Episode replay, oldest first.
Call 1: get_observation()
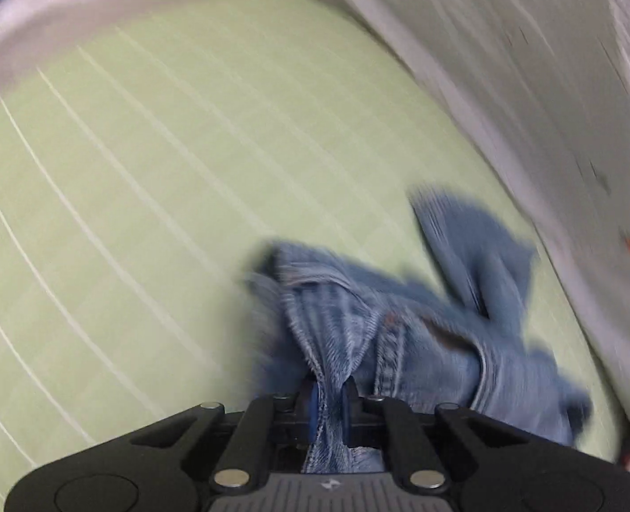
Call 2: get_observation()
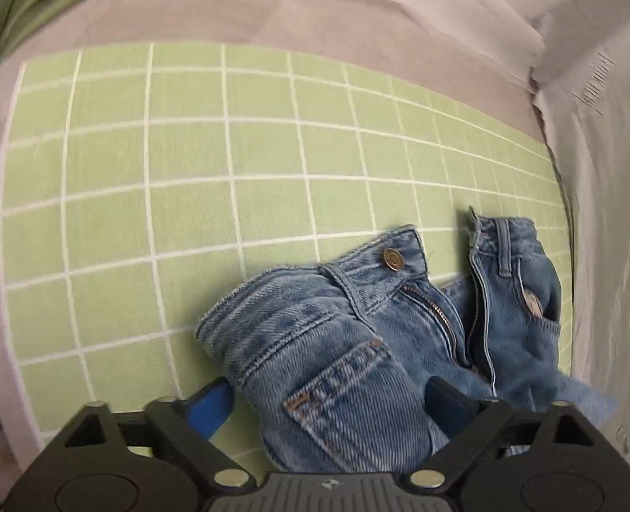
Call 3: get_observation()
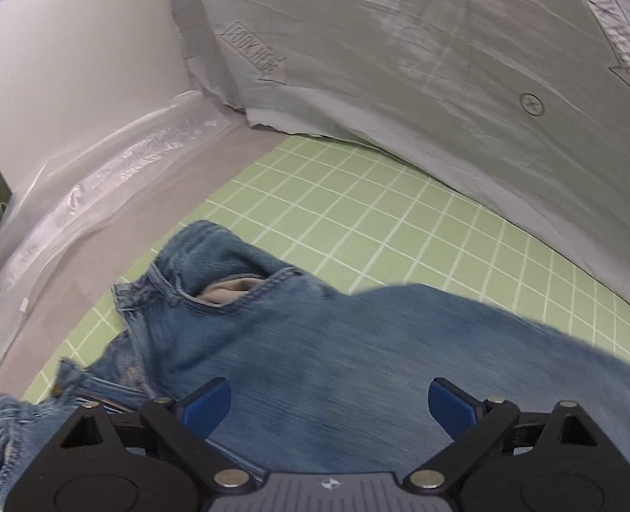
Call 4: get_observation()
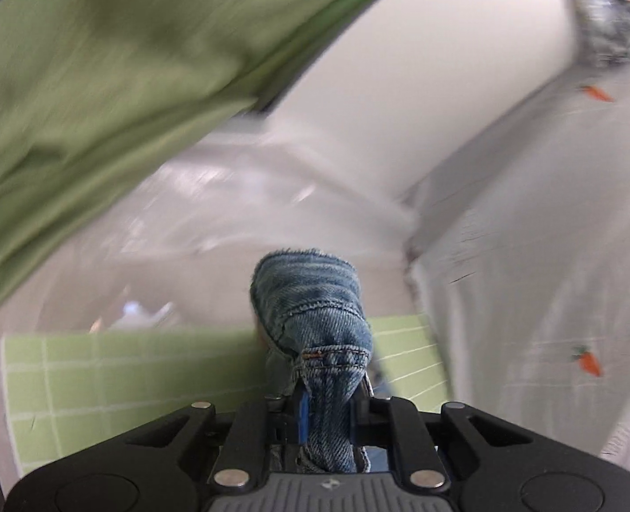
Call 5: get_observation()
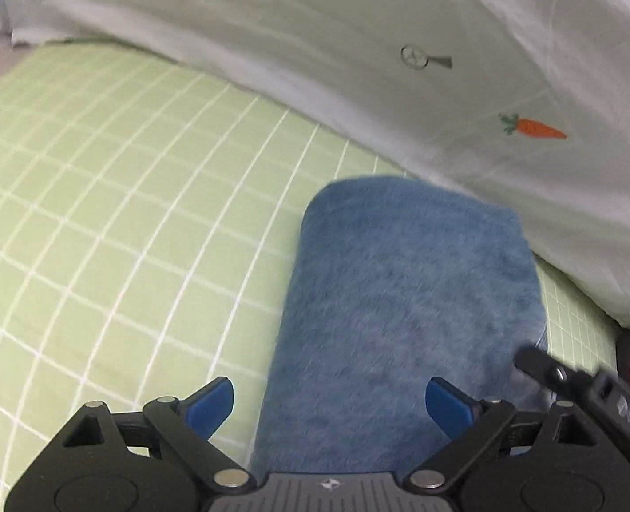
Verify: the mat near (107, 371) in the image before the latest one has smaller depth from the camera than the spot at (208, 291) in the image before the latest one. yes
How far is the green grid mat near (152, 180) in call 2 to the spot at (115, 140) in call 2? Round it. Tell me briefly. roughly 3 centimeters
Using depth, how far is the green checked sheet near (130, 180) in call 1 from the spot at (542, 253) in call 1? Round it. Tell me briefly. Close to 51 centimeters.
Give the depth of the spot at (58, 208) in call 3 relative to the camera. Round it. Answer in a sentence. It's 38 centimeters away.
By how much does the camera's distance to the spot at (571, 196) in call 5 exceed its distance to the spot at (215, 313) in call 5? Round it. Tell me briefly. 7 centimeters, approximately.
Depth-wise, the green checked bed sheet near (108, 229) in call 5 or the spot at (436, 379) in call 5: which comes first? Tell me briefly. Closer: the spot at (436, 379) in call 5
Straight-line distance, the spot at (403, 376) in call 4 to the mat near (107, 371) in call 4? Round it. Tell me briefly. approx 43 centimeters
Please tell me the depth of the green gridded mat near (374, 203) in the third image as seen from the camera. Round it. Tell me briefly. Roughly 38 centimeters from the viewpoint.
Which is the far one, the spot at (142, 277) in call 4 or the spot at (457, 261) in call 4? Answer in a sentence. The spot at (457, 261) in call 4 is deeper.
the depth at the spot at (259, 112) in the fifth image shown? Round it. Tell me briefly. 32 centimeters or so.
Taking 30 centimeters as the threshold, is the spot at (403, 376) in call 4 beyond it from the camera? yes
